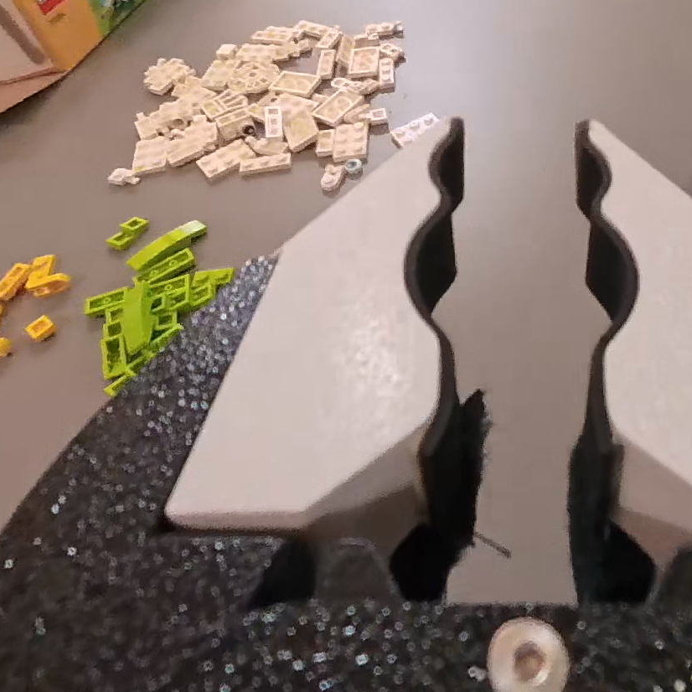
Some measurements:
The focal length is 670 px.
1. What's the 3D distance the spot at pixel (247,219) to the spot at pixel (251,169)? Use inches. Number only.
1.2
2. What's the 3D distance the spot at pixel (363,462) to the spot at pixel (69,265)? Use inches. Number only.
11.4
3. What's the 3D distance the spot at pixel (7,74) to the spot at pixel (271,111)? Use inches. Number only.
6.6
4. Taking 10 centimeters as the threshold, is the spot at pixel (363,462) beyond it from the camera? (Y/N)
N
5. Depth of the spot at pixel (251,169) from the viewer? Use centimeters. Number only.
33.5
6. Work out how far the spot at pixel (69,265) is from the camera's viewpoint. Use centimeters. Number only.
33.3
